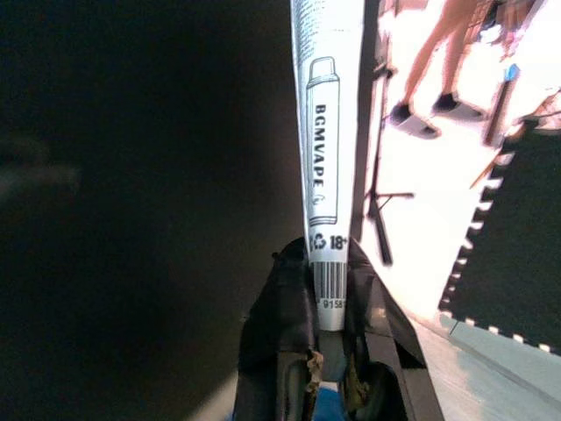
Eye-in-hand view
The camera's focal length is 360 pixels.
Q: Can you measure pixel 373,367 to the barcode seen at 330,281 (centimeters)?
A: 1.9 centimeters
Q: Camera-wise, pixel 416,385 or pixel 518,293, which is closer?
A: Pixel 416,385
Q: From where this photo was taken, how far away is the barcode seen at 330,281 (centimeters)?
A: 7.7 centimeters
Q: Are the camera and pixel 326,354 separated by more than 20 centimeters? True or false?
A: False
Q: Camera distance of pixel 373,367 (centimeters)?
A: 6.6 centimeters
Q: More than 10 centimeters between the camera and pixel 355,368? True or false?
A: False
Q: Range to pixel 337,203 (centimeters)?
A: 8.0 centimeters
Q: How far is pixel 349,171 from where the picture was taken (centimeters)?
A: 8.1 centimeters
